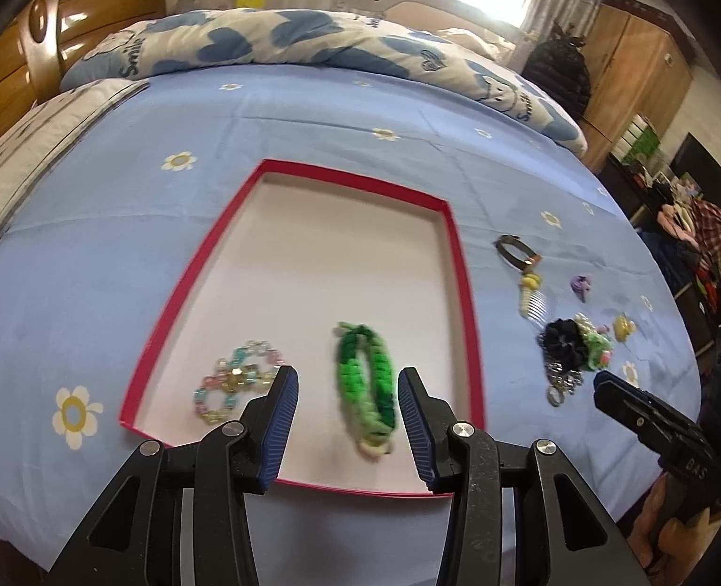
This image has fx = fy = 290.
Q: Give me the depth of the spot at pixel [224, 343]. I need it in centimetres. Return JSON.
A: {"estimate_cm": 18.0}
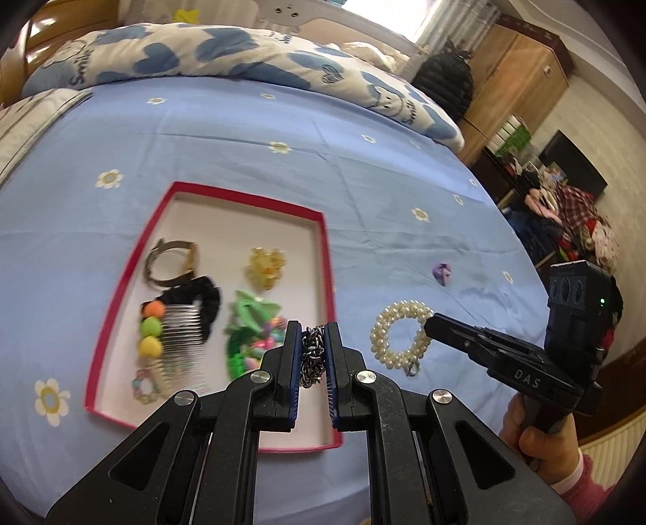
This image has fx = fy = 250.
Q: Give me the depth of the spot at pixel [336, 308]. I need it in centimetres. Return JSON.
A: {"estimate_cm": 28.8}
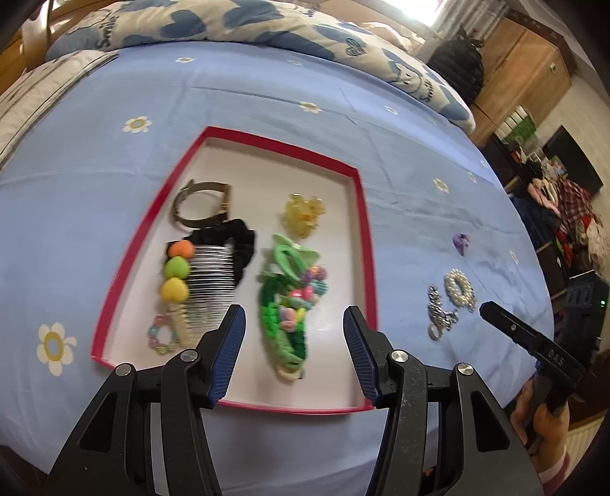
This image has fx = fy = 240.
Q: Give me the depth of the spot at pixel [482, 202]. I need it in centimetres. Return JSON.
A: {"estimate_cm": 51.9}
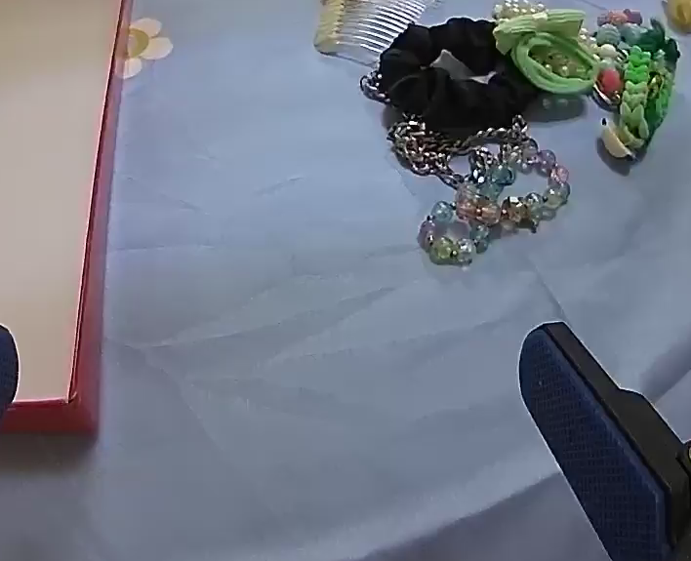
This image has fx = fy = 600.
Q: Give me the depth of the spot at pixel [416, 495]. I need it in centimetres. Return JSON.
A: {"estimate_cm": 17.4}
